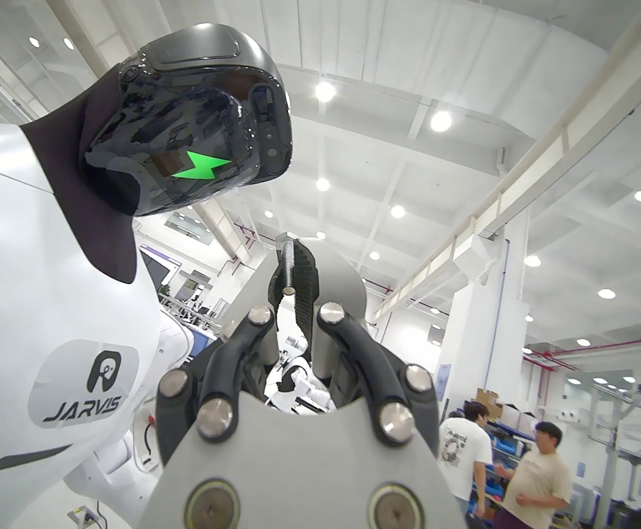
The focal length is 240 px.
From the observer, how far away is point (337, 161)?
187.66 inches

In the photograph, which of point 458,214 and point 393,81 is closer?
point 393,81

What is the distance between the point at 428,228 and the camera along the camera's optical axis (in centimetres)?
524.4

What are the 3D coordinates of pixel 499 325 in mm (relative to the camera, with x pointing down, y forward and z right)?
(1220, 4031, 3304)

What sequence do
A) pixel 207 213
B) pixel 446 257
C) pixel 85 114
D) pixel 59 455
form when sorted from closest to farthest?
pixel 59 455, pixel 85 114, pixel 446 257, pixel 207 213

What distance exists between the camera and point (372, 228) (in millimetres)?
5951

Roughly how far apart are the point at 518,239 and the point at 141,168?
5.710m

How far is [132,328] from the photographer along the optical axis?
9.01 inches

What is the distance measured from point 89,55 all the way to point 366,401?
17.786 ft

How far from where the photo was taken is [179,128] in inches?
9.40

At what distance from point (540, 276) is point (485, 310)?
197.8cm

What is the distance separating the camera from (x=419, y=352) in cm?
729.0

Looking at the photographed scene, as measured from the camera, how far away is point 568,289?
470.1cm

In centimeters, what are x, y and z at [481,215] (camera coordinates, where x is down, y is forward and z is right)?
(-73.9, 430.4, 315.2)

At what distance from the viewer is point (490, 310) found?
4115mm

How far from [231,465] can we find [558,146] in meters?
4.264

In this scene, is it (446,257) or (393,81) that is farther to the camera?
(446,257)

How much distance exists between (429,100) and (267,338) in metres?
4.452

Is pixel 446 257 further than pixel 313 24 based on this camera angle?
Yes

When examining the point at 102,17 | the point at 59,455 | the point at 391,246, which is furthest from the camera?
the point at 391,246

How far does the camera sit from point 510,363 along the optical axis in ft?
12.748

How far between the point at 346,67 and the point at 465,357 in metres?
4.941

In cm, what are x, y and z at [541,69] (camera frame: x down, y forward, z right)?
(-211.1, 243.2, 265.2)
